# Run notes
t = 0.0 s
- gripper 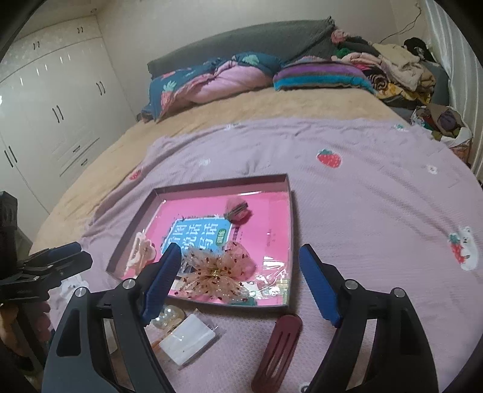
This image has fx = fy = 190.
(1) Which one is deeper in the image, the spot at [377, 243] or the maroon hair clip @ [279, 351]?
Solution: spot at [377, 243]
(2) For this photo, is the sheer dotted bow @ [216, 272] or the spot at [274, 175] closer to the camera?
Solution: sheer dotted bow @ [216, 272]
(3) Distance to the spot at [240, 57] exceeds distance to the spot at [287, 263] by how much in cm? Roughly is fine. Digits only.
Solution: 77
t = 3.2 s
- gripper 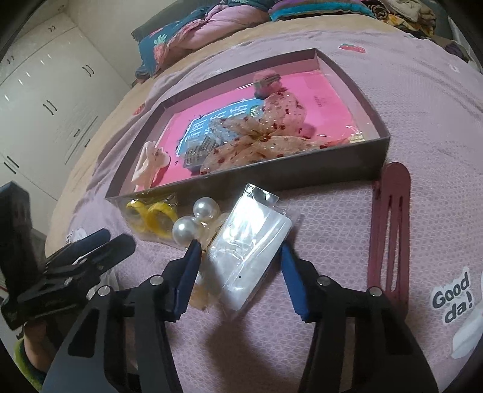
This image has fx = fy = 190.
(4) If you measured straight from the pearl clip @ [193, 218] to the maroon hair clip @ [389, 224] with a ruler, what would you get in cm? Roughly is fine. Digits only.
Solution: 14
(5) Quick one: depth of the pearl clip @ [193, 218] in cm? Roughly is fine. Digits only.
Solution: 14
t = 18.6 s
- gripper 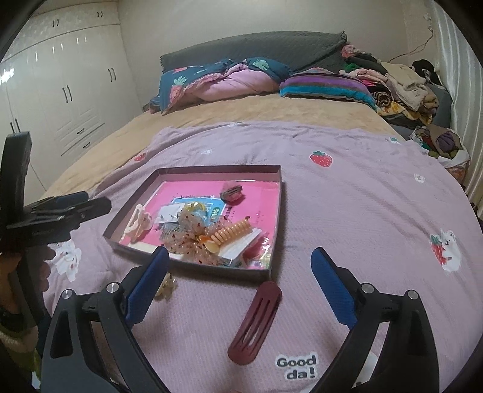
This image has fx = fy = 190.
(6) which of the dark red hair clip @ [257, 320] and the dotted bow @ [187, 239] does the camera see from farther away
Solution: dotted bow
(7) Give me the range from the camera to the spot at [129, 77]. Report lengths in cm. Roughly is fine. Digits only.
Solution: 202
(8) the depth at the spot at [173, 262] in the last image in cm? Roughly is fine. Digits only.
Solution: 23
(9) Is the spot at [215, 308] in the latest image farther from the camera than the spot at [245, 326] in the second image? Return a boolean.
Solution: True
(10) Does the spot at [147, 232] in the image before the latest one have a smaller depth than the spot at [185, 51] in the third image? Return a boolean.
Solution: True
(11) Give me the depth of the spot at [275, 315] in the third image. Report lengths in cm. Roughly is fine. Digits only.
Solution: 19
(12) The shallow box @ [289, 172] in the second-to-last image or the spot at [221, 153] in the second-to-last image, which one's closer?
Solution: shallow box @ [289, 172] in the second-to-last image
